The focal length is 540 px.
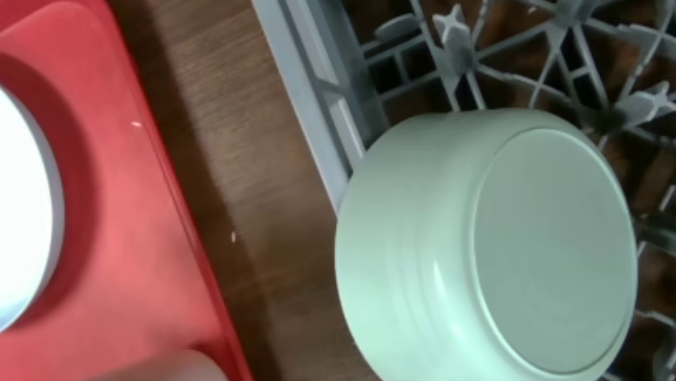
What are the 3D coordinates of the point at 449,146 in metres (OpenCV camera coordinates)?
(0.035, -0.014, 0.166)

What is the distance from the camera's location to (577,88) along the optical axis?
246mm

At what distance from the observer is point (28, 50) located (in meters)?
0.349

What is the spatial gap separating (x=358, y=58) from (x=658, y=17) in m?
0.137

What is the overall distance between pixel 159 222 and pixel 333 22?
6.46 inches

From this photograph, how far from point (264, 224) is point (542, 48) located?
0.175 metres

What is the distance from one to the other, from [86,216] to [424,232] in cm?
26.2

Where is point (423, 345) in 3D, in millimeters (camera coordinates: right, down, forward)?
(26, 47, 159)

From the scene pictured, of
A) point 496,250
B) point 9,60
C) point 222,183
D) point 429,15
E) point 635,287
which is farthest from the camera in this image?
point 9,60

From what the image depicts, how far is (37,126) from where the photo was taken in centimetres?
34.2

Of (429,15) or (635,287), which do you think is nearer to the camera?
(635,287)

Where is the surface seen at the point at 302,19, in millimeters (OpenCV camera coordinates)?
(-13, -64, 207)

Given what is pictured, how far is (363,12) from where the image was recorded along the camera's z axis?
0.277 metres

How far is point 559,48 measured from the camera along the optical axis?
0.244 m

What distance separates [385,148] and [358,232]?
32 mm

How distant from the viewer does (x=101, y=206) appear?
341 millimetres

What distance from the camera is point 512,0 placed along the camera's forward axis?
0.828 feet

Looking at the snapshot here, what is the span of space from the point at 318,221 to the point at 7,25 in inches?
9.06

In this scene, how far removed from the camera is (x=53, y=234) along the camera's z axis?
33.5 centimetres

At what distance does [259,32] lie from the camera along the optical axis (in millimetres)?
306

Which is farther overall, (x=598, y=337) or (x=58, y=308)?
(x=58, y=308)

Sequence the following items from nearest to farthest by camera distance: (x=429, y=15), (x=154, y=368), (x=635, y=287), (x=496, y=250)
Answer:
(x=496, y=250)
(x=635, y=287)
(x=429, y=15)
(x=154, y=368)

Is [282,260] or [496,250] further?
[282,260]
